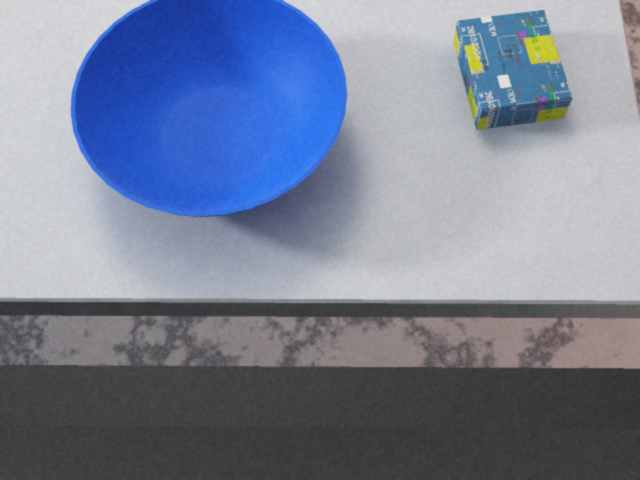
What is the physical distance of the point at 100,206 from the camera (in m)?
0.629

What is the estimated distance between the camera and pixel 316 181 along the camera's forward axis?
63.5cm

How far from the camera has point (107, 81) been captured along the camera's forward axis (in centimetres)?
63.5

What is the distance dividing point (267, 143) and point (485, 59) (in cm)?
16.8

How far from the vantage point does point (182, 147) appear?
644 millimetres

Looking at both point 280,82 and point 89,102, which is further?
point 280,82

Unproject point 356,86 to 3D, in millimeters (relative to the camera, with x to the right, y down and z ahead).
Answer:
(27, -115, 670)

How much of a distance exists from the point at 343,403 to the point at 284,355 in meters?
0.935

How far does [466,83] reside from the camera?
66.1 cm

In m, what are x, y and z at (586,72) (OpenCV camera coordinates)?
(0.200, -0.125, 0.673)

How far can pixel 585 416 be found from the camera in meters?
0.284

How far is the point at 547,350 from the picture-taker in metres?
1.212

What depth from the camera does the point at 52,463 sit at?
33.7 cm

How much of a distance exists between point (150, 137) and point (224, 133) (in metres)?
0.053

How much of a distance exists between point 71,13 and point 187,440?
19.47 inches

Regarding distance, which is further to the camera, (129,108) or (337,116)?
(129,108)

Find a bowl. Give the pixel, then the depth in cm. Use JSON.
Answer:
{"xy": [208, 104], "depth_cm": 66.0}

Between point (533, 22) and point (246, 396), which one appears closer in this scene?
point (246, 396)
